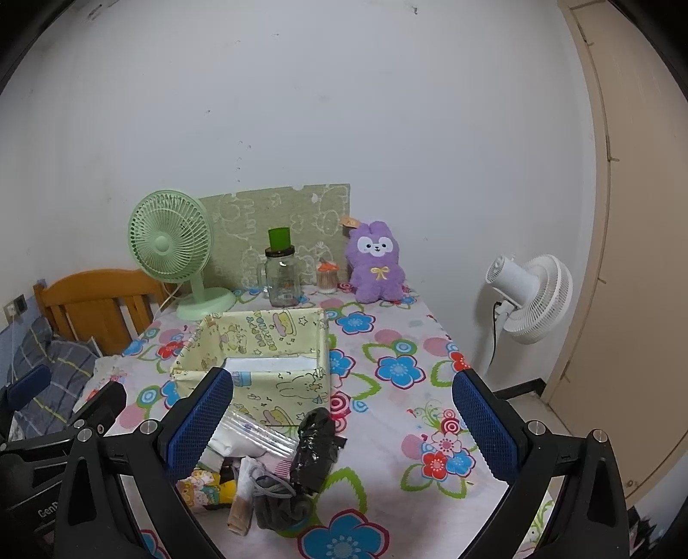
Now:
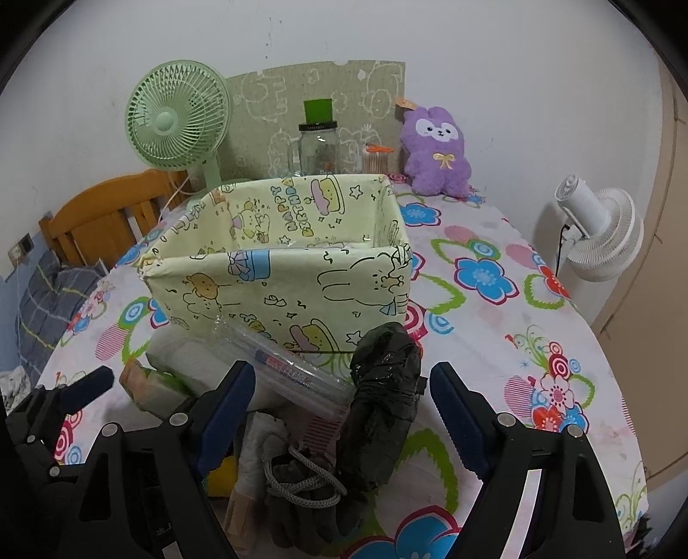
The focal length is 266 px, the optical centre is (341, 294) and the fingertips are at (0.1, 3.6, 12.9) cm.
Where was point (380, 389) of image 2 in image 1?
[310, 441]
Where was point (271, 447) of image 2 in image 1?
[256, 474]
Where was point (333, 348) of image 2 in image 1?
[289, 423]
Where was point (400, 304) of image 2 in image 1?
[323, 397]
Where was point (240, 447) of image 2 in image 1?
[238, 474]
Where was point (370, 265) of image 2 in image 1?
[302, 379]
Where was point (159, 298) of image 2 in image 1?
[182, 393]
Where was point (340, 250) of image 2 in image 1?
[286, 371]
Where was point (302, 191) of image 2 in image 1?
[267, 320]
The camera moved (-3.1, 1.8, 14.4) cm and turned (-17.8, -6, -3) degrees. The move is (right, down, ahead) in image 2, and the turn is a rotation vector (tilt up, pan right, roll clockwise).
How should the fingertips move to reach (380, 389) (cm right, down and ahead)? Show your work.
In image 1: (310, 441)
Lens distortion: too large to triangulate
Depth by eye ≈ 13.1 cm
Right of the camera ≈ 2.0 cm
Down from the camera ≈ 5.0 cm
Offset = (right, down, depth) − fingertips = (2.0, 5.0, 13.1) − (0.1, 3.6, 12.9) = (1.9, 1.4, 0.2) cm
Between the fingers? maybe
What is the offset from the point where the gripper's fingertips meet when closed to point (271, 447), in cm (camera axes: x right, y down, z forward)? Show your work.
In image 1: (256, 474)
Lens distortion: too large to triangulate
Depth by eye ≈ 12.9 cm
Right of the camera ≈ -4.0 cm
Down from the camera ≈ 8.7 cm
Offset = (right, down, depth) − fingertips = (-4.0, 8.7, 12.9) − (0.1, 3.6, 12.9) = (-4.1, 5.1, 0.0) cm
Between the fingers? no
